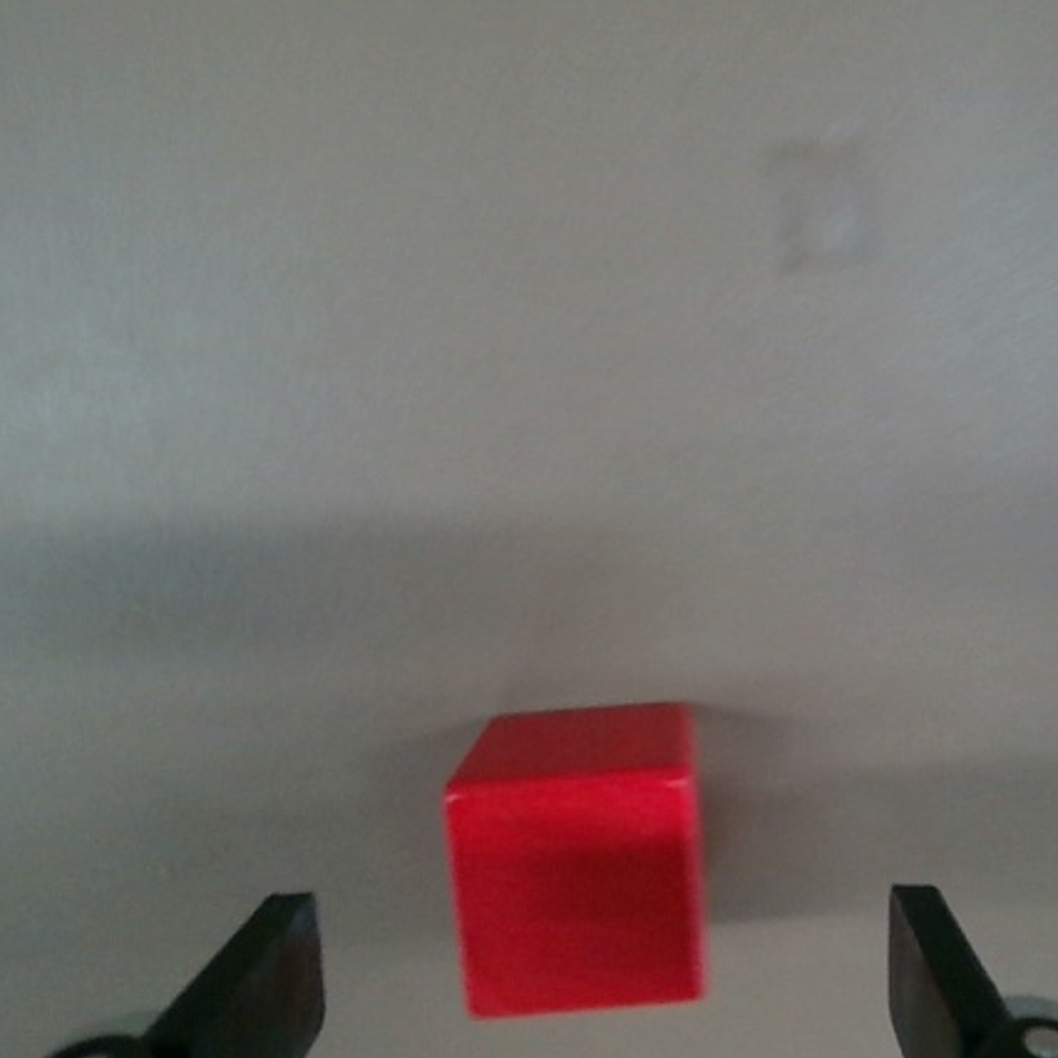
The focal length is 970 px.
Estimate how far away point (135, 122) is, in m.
0.22
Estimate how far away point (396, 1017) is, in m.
0.24
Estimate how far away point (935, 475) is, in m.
0.23
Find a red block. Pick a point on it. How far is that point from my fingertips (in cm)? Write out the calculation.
Where the fingertips would meet: at (610, 908), depth: about 16.4 cm
Red block: at (572, 805), depth: about 18.5 cm
Forward = object depth - fingertip depth = 18.5 - 16.4 = 2.1 cm
Right of the fingertips: about -0.9 cm
Down from the fingertips: about -1.2 cm
Distance = sqrt(forward^2 + right^2 + down^2) = sqrt(2.1^2 + (-0.9)^2 + (-1.2)^2) = 2.6 cm
